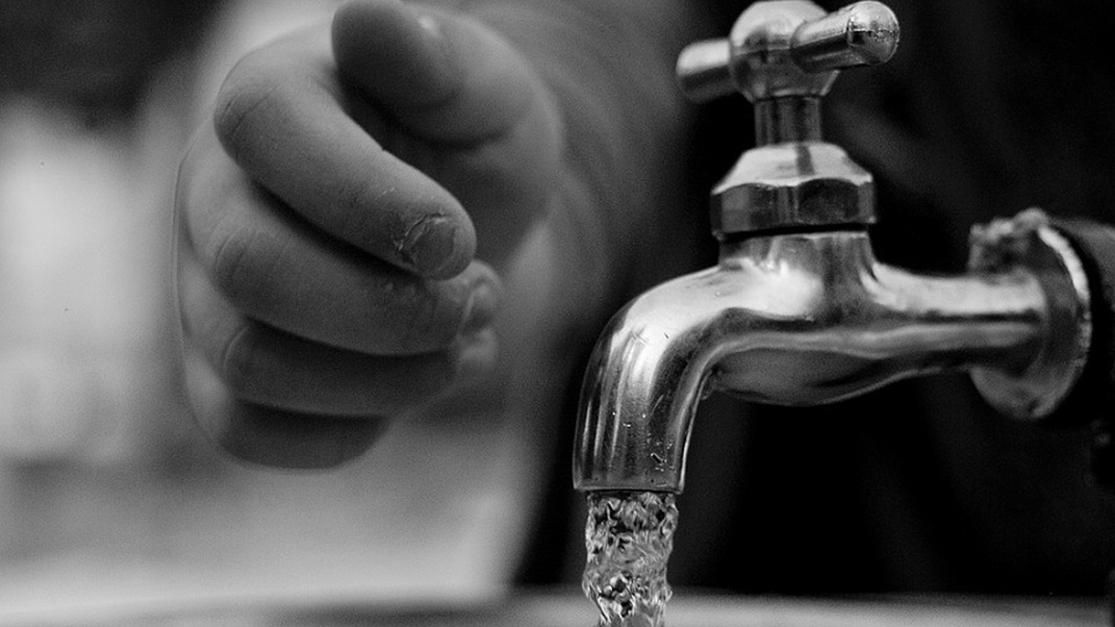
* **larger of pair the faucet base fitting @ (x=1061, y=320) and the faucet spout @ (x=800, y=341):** The faucet spout
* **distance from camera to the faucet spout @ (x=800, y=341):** 38.9 centimetres
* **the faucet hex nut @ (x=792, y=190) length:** 3.1 centimetres
